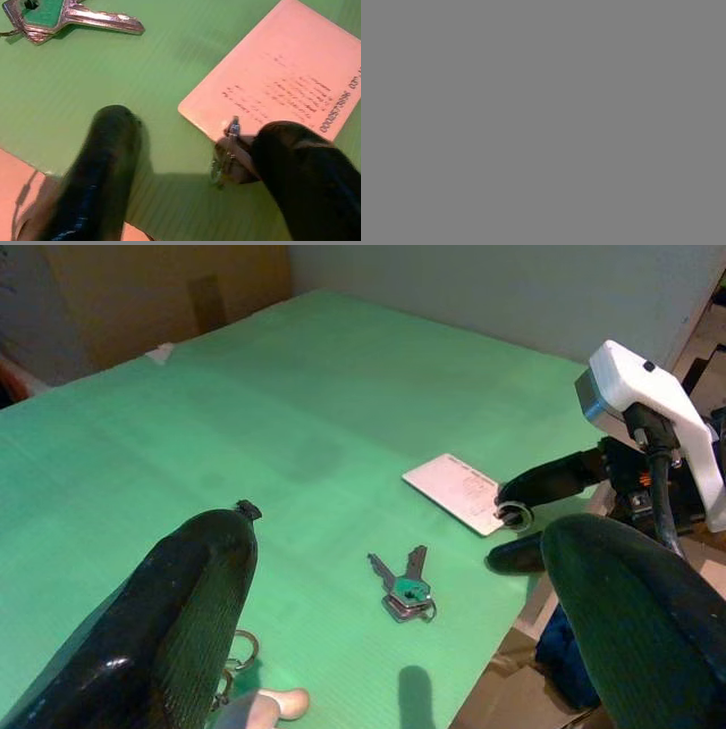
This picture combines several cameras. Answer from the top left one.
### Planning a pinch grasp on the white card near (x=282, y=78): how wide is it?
Something like 53 mm.

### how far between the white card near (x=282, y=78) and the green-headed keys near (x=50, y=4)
102 mm

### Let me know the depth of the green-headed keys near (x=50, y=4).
130 mm.

